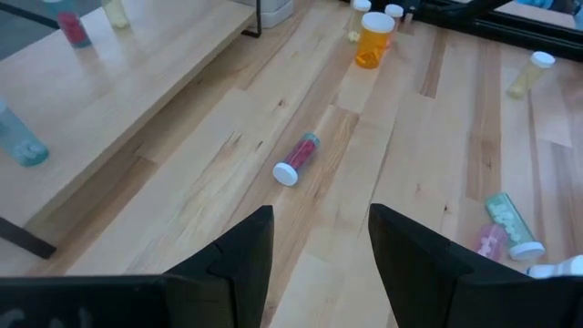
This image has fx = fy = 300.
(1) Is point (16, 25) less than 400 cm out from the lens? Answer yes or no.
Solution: yes
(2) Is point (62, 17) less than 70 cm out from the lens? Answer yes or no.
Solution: yes
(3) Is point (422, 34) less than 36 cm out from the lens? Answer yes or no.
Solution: no
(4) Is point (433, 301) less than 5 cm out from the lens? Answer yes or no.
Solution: no
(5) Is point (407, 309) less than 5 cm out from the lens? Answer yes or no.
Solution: no
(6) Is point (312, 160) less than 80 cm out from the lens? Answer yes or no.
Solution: yes
